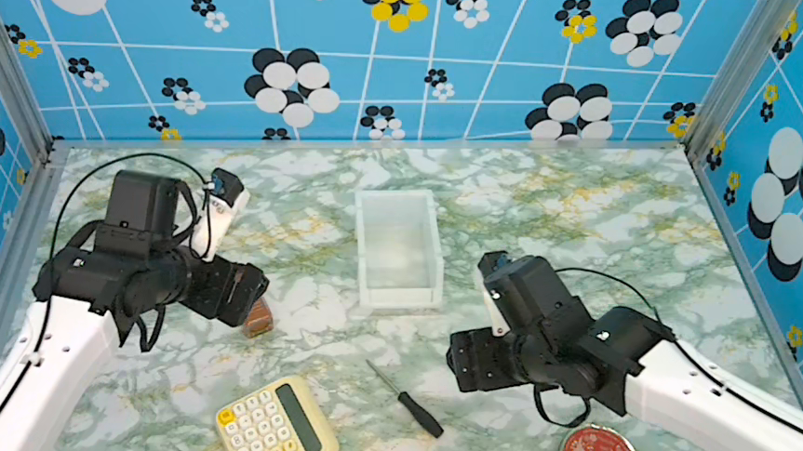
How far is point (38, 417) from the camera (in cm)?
46.5
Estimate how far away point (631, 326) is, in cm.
58.5
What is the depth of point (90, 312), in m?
0.521
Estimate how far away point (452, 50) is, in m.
1.122
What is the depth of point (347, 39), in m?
1.110
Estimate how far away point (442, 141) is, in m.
1.276
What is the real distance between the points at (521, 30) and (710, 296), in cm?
49.6
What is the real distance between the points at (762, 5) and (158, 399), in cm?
105.0
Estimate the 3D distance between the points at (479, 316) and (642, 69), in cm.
50.5
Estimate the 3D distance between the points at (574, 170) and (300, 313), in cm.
54.7
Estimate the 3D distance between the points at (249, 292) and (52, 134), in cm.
72.6
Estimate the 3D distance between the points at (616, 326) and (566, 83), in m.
0.675
